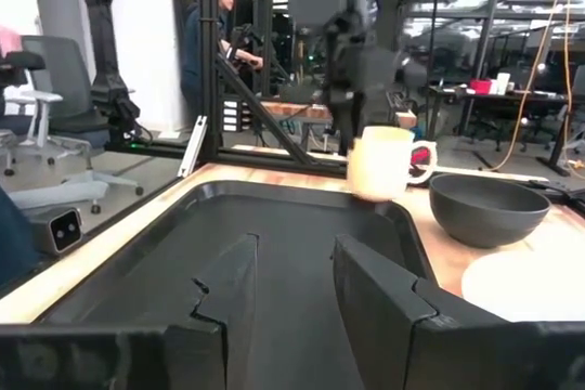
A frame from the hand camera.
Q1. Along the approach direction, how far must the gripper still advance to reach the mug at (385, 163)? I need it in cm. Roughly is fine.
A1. 39

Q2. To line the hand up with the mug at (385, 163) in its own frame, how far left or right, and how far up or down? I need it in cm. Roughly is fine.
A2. 15 to the right, 8 down

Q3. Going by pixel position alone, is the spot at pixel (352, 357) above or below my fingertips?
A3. below

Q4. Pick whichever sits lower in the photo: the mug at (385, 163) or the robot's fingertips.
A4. the robot's fingertips

